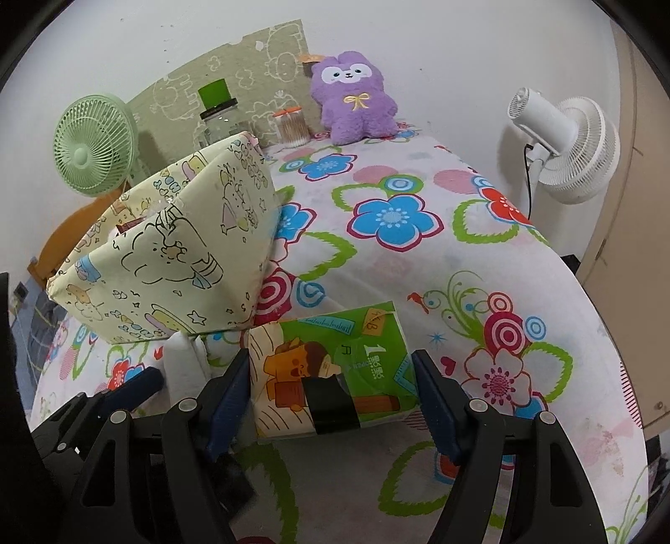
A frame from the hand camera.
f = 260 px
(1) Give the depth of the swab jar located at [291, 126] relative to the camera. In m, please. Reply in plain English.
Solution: Roughly 0.414 meters from the viewpoint.
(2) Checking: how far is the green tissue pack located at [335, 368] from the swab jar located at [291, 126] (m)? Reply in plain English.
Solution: About 0.466 meters apart.
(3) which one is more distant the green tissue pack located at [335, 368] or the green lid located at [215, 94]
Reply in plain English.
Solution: The green lid.
